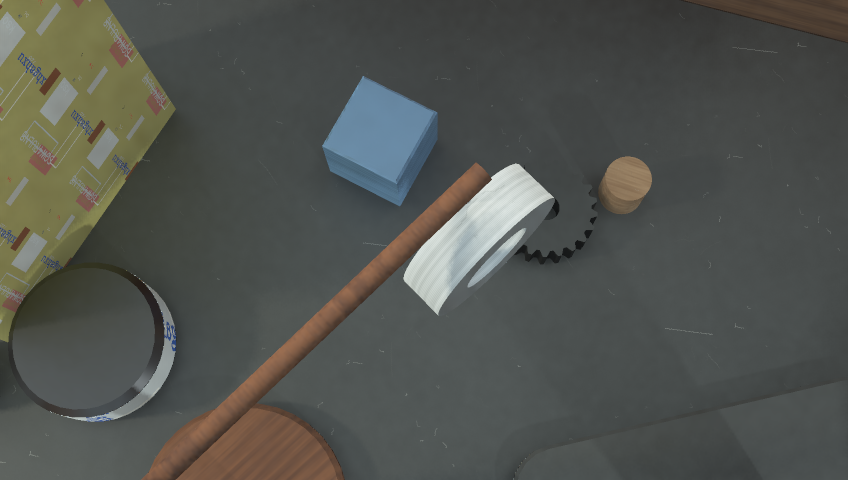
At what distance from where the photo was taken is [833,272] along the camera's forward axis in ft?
1.97

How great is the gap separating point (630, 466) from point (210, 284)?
0.846 feet

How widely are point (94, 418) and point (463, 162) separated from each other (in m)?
0.25

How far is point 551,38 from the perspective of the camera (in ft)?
2.10

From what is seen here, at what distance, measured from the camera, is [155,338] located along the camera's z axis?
22.16 inches

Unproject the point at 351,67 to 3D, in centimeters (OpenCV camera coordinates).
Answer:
(-4.4, -10.5, 63.8)

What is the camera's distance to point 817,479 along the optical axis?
0.56 m

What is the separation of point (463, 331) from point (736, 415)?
15.7 cm

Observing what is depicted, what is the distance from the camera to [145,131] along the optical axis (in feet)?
2.00

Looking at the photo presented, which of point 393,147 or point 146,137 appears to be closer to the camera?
point 393,147

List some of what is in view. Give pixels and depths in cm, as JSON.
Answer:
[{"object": "block", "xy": [381, 140], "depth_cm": 57.6}]

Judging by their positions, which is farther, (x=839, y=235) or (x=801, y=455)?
(x=839, y=235)

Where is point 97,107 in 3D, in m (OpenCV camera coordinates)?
(-0.170, -0.069, 0.544)

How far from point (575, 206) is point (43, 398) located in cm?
30.9

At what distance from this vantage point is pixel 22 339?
0.56 m

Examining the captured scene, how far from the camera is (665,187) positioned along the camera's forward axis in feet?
2.02

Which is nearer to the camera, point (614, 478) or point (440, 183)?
point (614, 478)

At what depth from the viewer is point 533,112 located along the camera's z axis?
24.75 inches
